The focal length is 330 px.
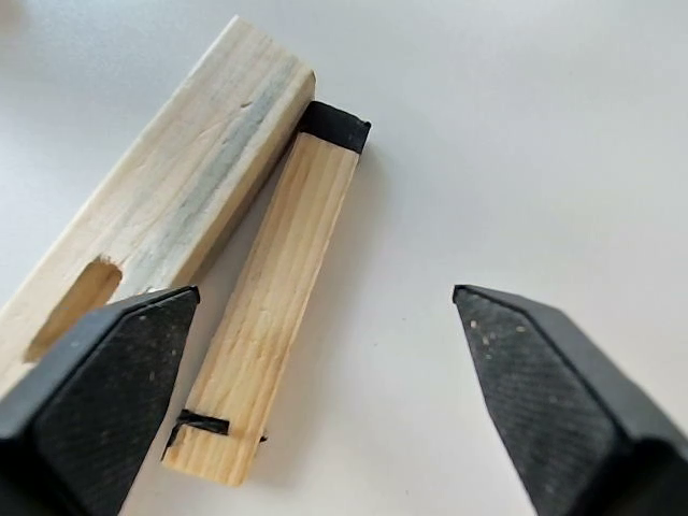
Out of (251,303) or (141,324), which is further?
(251,303)

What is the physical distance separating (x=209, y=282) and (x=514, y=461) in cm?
10.2

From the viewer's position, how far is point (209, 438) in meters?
0.10

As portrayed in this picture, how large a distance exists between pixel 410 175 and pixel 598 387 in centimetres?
10.0

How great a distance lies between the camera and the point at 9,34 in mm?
112

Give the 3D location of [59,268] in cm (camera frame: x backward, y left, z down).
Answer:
(-9.2, 7.9, -0.2)

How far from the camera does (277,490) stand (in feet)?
0.33

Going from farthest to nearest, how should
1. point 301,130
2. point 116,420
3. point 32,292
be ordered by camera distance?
point 301,130 > point 32,292 > point 116,420

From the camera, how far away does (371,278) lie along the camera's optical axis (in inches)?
4.73

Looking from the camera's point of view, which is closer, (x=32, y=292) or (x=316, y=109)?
(x=32, y=292)

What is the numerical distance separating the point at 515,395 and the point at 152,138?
0.12 meters

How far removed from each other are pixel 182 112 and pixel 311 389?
10.1 cm

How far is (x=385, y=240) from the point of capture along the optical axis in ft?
0.41

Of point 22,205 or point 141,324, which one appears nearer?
point 141,324

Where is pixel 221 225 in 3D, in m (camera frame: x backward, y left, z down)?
(-0.107, 0.038, -0.017)

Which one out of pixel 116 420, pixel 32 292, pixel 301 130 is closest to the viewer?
pixel 116 420

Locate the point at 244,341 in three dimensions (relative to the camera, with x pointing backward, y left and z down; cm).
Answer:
(-10.4, 3.0, 2.1)

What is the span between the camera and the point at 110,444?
0.06m

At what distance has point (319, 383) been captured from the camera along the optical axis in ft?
0.36

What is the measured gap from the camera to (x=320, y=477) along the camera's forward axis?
104 mm

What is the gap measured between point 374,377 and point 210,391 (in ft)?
0.18

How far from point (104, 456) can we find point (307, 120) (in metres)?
0.12

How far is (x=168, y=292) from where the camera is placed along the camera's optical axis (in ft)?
0.28
